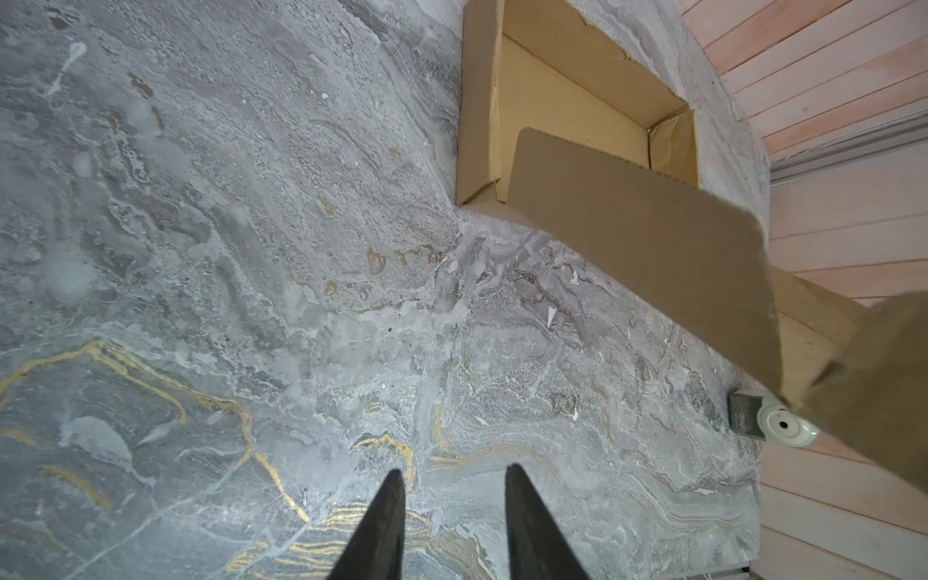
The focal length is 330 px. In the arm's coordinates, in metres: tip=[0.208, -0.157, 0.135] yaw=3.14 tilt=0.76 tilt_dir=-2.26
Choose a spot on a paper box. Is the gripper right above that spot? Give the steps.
Paper box: pixel (601, 136)
Going straight down, the gripper lands at: (344, 406)
Error right in the image ≈ 0.264 m
Error up in the image ≈ 0.242 m
Image right, in the arm's axes = (cos(yaw), sin(yaw)) = (cos(3.14), sin(3.14)) = (-1.000, 0.002)
Image up, in the arm's axes = (-sin(yaw), cos(yaw)) = (-0.002, -1.000)
Move = error right × image right + error up × image up = 0.264 × (-1.000, 0.002) + 0.242 × (-0.002, -1.000) = (-0.264, -0.241) m
Target = tip + move = (0.208, -0.157) + (-0.264, -0.241) = (-0.056, -0.398) m
Length of the move = √((-0.264)² + (-0.241)²) = 0.357 m
Lined up (within 0.02 m)? 0.357 ≥ 0.02, so no
